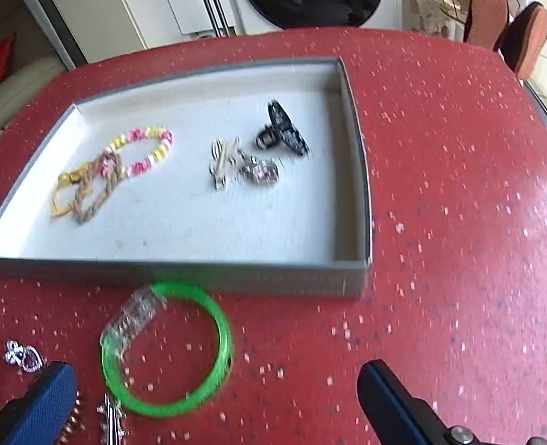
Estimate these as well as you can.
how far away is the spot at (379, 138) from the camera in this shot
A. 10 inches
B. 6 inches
A. 10 inches
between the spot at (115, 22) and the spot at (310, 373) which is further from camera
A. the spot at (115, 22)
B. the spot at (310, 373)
A. the spot at (115, 22)
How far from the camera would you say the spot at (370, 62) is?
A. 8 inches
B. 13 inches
B. 13 inches
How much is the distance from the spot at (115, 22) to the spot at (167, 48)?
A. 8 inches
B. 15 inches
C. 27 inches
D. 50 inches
C. 27 inches
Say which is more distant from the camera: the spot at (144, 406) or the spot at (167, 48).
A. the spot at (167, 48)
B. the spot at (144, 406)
A. the spot at (167, 48)
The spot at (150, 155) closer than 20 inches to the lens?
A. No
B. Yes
B. Yes
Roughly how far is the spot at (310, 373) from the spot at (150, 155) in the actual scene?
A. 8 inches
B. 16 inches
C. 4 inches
A. 8 inches
